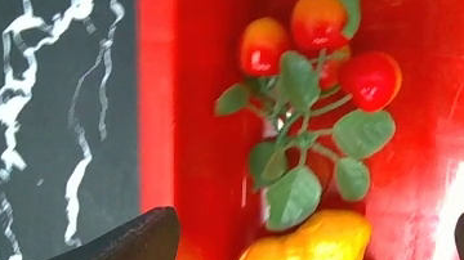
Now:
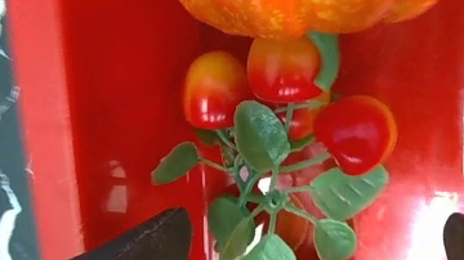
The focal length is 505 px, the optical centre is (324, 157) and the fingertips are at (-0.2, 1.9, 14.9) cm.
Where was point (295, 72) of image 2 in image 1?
[328, 25]
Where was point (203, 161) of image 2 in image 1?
[249, 107]
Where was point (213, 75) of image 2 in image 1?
[263, 34]
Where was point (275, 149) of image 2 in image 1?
[308, 94]
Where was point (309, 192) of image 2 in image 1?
[332, 134]
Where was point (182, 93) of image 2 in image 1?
[239, 48]
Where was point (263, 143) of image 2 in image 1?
[299, 88]
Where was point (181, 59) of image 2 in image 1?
[239, 24]
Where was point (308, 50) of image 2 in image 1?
[338, 7]
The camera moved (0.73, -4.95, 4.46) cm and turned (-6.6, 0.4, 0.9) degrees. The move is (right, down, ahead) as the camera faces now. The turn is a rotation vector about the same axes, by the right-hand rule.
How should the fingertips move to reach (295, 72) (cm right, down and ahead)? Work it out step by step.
In image 1: (328, 25)
Lens distortion: small
With the camera's turn undone = (328, 25) rotated by (6.6, -0.4, -0.9) degrees = (322, -39)
Parallax in y = -39 - 72 = -111 px
Pixels from centre = -39 - 157 = -196 px
Depth = (focal length · move down - pixels from centre · move ahead) / parallax = (505 · (-4.95) - (-196) · 4.46) / (-111) = (-2499.75 - (-874.16)) / (-111) = -1625.59 / (-111) = 14.6 cm
Right of the camera = (x - centre x) · depth / focal length = (295 - 324) · 14.6 / 505 = -0.8 cm
Down from the camera = (y - centre y) · depth / focal length = (72 - 157) · 14.6 / 505 = -2.5 cm
Offset = (right, down, depth) - fingertips = (-0.8, -2.5, 14.6) - (-0.2, 1.9, 14.9) = (-0.6, -4.4, -0.3) cm
Between the fingers? no
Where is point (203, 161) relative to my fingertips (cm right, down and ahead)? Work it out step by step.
In image 1: (249, 107)
Lens distortion: small
With the camera's turn undone = (249, 107) rotated by (6.6, -0.4, -0.9) degrees = (243, 48)
Parallax in y = 48 - 161 = -113 px
Pixels from centre = 48 - 157 = -109 px
Depth = (focal length · move down - pixels from centre · move ahead) / parallax = (505 · (-4.95) - (-109) · 4.46) / (-113) = (-2499.75 - (-486.14)) / (-113) = -2013.61 / (-113) = 17.8 cm
Right of the camera = (x - centre x) · depth / focal length = (203 - 324) · 17.8 / 505 = -4.3 cm
Down from the camera = (y - centre y) · depth / focal length = (161 - 157) · 17.8 / 505 = 0.1 cm
Offset = (right, down, depth) - fingertips = (-4.3, 0.1, 17.8) - (-0.2, 1.9, 14.9) = (-4.1, -1.8, 2.9) cm
Between the fingers? no
